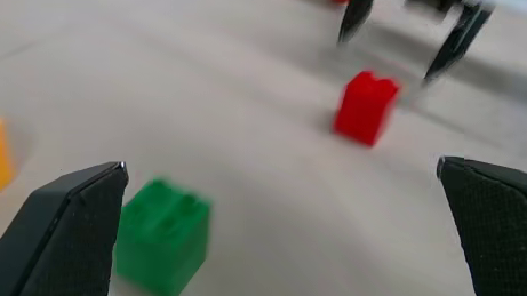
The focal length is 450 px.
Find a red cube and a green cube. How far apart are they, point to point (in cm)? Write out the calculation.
Red cube: pixel (370, 97), depth ≈ 29.2 cm
Green cube: pixel (161, 242), depth ≈ 18.0 cm
Difference across the image ≈ 13.5 cm
Depth difference = 29.2 - 18.0 = 11.2 cm
Total distance = √(difference across the image² + depth difference²) = √(13.5² + 11.2²) = 17.5 cm
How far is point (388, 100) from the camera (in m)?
0.290
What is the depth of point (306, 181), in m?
0.276
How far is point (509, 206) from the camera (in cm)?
7.7
